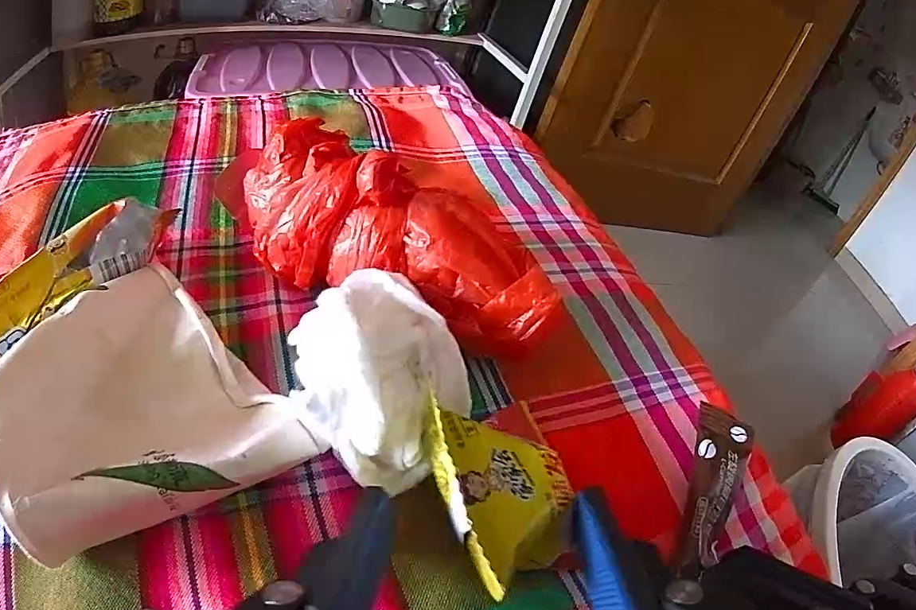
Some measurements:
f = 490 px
**would the crumpled white tissue at (384, 364) be more than 0.02 m across
(Y/N)**
Y

**I need the actual distance from the crumpled white tissue at (384, 364) to the yellow snack wrapper at (504, 491), not the on-screen one. In meters, please. Digits only.**
0.041

**What distance separates the bunched red plastic bag at (396, 229) from the camera? In meters, please. Digits only.**
0.139

